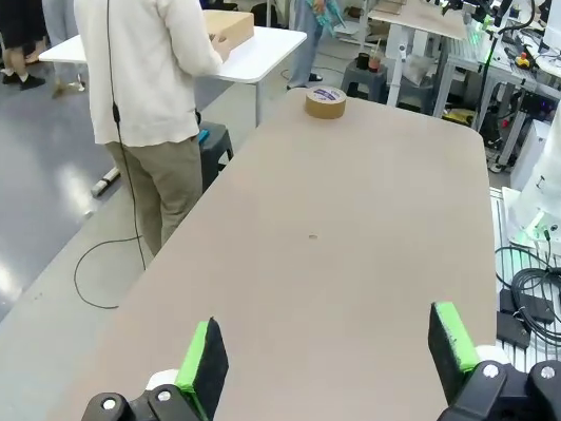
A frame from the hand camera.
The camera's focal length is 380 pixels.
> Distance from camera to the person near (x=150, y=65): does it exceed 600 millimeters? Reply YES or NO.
YES
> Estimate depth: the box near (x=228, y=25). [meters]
It's about 1.311 meters away.
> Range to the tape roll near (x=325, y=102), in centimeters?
Roughly 97.4 centimeters from the viewpoint.
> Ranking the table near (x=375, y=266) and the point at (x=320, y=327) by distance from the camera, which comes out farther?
Farther: the table near (x=375, y=266)
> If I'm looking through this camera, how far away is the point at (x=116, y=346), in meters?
Depth: 0.513 meters.
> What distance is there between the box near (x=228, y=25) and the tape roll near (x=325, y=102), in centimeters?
That's roughly 61.5 centimeters.
